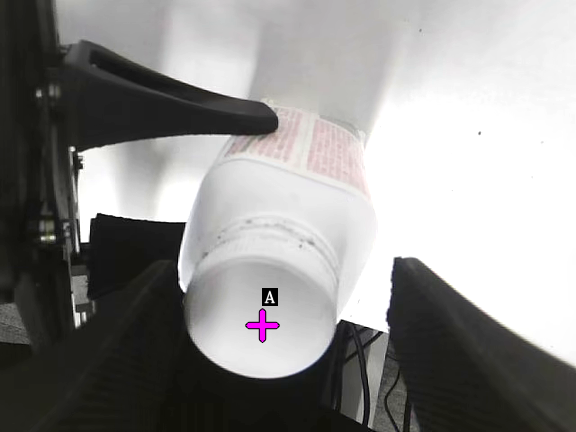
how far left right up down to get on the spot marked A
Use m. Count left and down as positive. 0.006, 0.001
